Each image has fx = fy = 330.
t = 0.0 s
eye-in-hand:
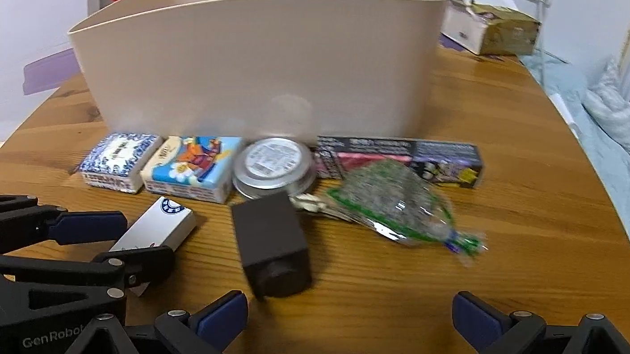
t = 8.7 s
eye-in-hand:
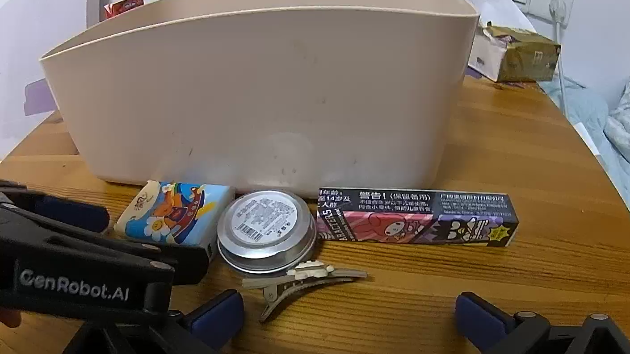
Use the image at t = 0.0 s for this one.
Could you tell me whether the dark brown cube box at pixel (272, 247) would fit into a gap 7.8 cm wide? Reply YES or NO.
YES
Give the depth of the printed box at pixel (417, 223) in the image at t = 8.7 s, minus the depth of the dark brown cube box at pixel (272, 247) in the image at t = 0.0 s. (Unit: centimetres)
2.2 cm
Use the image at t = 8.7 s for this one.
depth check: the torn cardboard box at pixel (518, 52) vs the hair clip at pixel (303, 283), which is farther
the torn cardboard box
